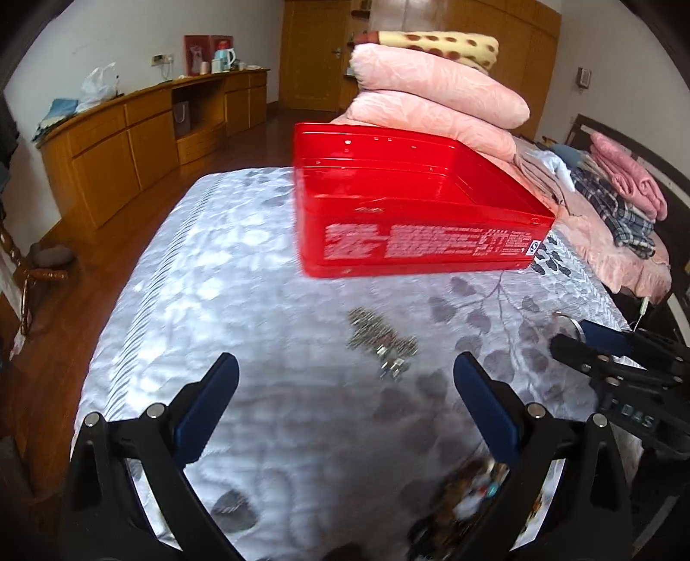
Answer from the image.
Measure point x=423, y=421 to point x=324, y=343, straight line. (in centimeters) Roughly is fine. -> A straight line from point x=423, y=421 to point x=324, y=343 would be 8 cm long.
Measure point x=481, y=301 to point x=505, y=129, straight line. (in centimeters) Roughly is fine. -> A straight line from point x=481, y=301 to point x=505, y=129 would be 94 cm long.
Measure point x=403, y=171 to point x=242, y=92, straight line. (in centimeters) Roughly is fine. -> A straight line from point x=403, y=171 to point x=242, y=92 would be 230 cm long.
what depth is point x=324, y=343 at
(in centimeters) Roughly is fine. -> The distance from the camera to point x=324, y=343 is 16 cm.
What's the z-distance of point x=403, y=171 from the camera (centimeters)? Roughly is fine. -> The range from the camera to point x=403, y=171 is 37 cm.
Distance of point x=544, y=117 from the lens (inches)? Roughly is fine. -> Point x=544, y=117 is at a depth of 83 in.
